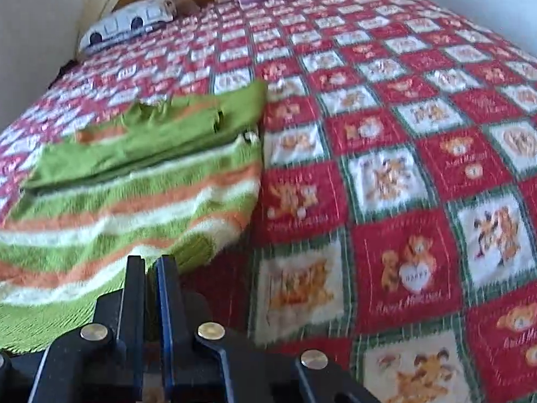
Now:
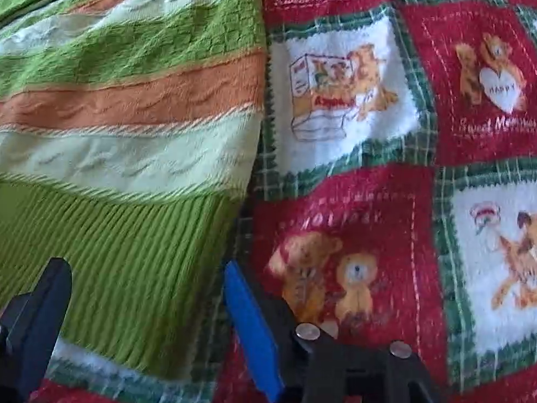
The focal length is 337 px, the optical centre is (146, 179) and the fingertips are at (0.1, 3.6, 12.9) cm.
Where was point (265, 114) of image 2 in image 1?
[251, 308]
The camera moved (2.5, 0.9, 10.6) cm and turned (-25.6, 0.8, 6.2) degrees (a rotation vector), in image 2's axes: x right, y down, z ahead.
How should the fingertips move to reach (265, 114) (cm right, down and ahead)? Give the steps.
Match in image 1: (251, 308)
Lens distortion: too large to triangulate
Depth ≈ 14.7 cm
Right of the camera ≈ 5.5 cm
Down from the camera ≈ -3.0 cm
Offset = (right, down, depth) - fingertips = (5.5, -3.0, 14.7) - (0.1, 3.6, 12.9) = (5.4, -6.6, 1.8) cm
Between the fingers? no
